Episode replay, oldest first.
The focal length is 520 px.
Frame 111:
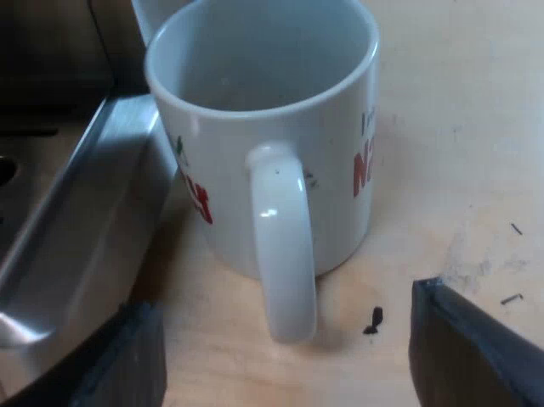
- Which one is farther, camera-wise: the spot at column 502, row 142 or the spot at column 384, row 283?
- the spot at column 502, row 142
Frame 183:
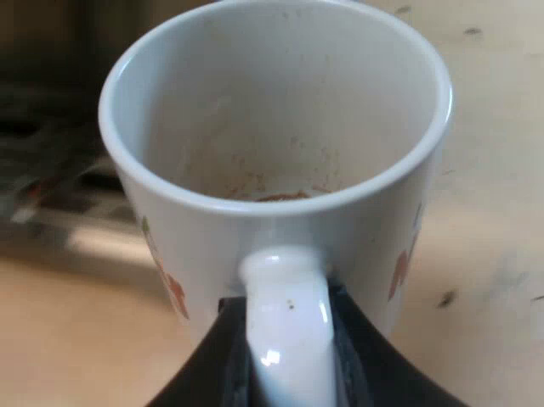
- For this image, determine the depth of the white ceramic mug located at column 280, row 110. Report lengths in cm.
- around 16.8 centimeters
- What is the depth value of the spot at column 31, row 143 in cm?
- around 36.8 centimeters
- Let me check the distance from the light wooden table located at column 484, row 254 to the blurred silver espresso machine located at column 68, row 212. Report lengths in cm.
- around 26.8 centimeters
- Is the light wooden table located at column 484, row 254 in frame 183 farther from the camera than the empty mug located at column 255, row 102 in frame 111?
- yep
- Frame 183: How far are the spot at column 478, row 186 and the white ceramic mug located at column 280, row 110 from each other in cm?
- around 26.0 centimeters
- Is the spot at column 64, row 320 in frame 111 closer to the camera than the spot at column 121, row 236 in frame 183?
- yep
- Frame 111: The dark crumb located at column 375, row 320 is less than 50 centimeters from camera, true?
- yep
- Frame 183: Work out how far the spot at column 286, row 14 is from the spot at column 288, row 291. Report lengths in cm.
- around 8.4 centimeters
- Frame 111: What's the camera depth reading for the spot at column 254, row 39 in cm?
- around 21.6 centimeters
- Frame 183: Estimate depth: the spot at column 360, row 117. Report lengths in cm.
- around 16.1 centimeters
